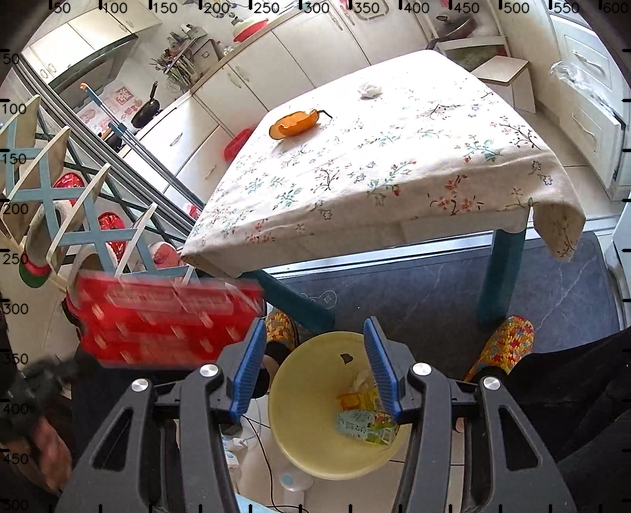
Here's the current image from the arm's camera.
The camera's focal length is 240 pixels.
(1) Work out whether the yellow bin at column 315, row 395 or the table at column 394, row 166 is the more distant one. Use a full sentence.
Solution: Looking at the yellow bin at column 315, row 395 and the table at column 394, row 166, the one further back is the yellow bin.
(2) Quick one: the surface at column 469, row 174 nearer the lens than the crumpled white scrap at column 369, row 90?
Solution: yes
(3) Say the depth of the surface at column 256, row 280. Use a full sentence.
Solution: In camera coordinates, the surface at column 256, row 280 has a depth of 45.2 cm.
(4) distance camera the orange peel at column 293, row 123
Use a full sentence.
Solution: The distance between the camera and the orange peel at column 293, row 123 comes out to 35.6 cm.
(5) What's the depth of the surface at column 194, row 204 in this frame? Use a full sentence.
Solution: The distance between the lens and the surface at column 194, row 204 is 86.7 cm.
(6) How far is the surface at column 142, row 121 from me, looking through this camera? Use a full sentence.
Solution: In camera coordinates, the surface at column 142, row 121 has a depth of 116.8 cm.
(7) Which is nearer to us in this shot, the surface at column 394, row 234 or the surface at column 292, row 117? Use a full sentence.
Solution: Measured from the camera, the closer of the surface at column 394, row 234 and the surface at column 292, row 117 is the surface at column 394, row 234.
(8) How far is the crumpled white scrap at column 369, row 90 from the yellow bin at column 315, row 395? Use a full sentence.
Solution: Between the crumpled white scrap at column 369, row 90 and the yellow bin at column 315, row 395, the distance is 54.7 cm.
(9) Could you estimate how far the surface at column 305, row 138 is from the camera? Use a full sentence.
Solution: From the lens, the surface at column 305, row 138 is about 34.7 cm away.
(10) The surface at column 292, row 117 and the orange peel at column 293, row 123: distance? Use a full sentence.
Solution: In the real scene, the surface at column 292, row 117 and the orange peel at column 293, row 123 are separated by 2.2 cm, point to point.
